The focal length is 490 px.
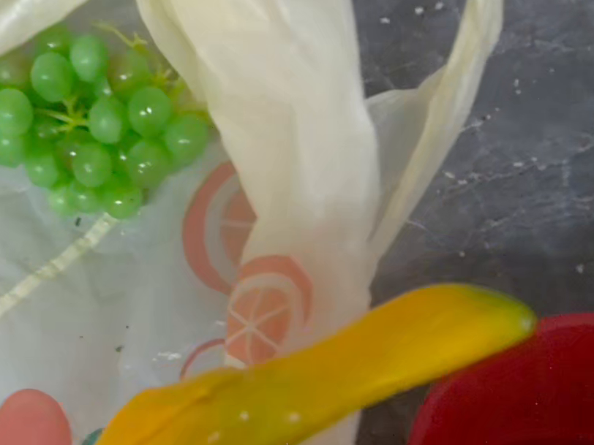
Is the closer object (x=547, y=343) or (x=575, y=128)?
(x=547, y=343)

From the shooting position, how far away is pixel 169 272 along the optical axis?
0.756ft

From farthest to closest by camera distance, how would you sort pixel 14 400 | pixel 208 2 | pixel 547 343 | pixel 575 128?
pixel 575 128
pixel 14 400
pixel 547 343
pixel 208 2

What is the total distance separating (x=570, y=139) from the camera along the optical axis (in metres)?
0.247

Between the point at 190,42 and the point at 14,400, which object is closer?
the point at 190,42

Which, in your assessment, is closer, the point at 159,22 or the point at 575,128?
the point at 159,22

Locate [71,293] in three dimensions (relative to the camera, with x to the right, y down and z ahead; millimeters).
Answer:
(-110, 31, 226)

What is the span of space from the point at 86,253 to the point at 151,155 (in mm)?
61

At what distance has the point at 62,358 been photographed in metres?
0.216

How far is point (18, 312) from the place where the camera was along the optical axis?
0.223 m

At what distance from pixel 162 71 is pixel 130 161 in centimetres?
3.9

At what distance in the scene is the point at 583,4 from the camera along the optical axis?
263mm

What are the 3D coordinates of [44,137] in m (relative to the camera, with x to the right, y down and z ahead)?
(-0.113, -0.039, 0.210)

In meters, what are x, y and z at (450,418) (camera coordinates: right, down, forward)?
(0.047, 0.061, 0.180)

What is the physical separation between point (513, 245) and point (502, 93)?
60mm

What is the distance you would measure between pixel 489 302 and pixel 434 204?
143 millimetres

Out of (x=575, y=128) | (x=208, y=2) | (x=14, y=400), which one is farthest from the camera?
(x=575, y=128)

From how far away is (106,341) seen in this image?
21.9cm

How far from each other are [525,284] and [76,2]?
0.648ft

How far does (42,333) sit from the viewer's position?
0.220 meters

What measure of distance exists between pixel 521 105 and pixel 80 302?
0.204m

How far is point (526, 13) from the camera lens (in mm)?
263

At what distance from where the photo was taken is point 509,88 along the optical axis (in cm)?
25.4
